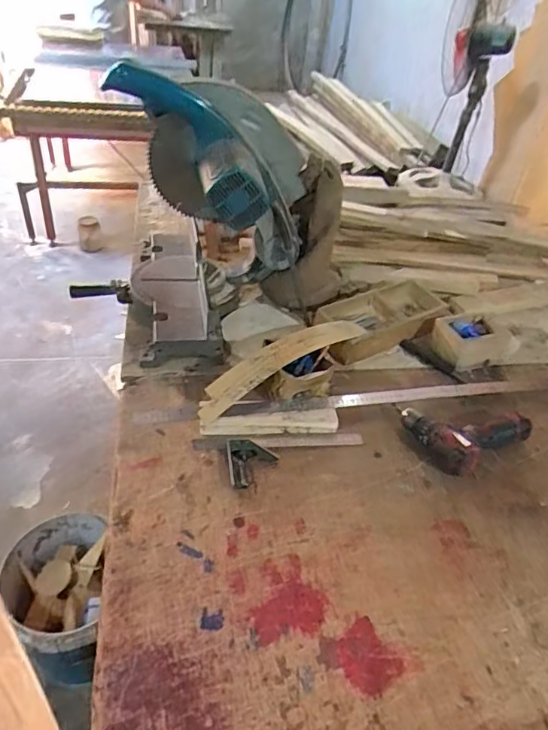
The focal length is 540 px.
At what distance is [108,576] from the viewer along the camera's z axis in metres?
0.705

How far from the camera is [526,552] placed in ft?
2.526

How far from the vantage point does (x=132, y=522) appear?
2.530 ft

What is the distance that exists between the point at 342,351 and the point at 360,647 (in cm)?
51.3

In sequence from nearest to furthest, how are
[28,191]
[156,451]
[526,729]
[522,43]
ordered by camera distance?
[526,729] → [156,451] → [522,43] → [28,191]

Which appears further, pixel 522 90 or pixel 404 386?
pixel 522 90

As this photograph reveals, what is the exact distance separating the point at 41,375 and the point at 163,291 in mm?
1032

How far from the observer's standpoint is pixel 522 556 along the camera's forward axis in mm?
765

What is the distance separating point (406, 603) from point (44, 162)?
233.7 cm

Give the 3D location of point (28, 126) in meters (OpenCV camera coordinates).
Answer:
(-0.932, -0.904, 2.045)

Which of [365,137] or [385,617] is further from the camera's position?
[365,137]

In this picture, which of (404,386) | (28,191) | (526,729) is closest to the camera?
(526,729)

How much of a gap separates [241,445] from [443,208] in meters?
0.965

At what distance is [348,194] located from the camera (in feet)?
4.471

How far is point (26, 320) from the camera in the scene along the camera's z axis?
84.17 inches

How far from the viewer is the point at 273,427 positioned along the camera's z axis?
898 mm

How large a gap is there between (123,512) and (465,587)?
48.7 centimetres

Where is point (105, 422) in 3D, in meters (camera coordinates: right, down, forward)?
(-0.560, 0.192, 1.796)

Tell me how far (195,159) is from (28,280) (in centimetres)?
168.3

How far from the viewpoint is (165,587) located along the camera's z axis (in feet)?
2.309

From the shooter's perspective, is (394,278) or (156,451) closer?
(156,451)

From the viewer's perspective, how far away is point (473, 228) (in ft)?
4.559

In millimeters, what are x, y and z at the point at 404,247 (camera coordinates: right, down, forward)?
(305, -275, 1259)
